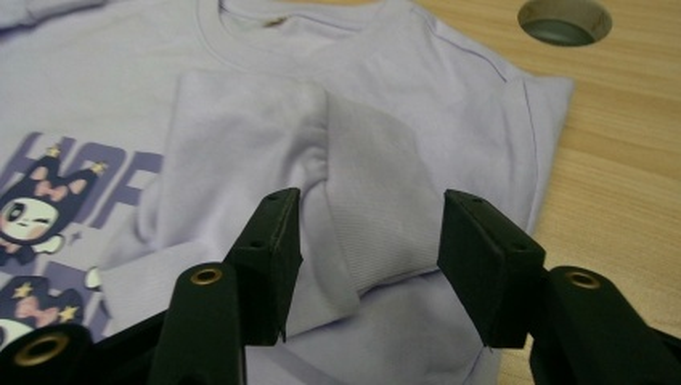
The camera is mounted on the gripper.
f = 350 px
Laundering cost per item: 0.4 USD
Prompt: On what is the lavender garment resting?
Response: On a light wooden tabletop

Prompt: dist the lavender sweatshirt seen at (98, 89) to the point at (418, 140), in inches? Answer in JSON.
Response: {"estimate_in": 8.1}

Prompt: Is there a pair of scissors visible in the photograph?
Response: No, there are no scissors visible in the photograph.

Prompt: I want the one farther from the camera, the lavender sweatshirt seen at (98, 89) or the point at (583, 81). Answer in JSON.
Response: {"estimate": "lavender sweatshirt seen at (98, 89)"}

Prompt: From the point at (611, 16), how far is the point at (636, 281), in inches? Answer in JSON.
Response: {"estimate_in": 6.3}

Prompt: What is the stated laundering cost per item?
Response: 0.4 USD

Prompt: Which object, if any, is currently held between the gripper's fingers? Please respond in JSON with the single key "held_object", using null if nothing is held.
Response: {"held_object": null}

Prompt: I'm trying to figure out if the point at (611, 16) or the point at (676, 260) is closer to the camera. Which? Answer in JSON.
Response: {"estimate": "point at (676, 260)"}

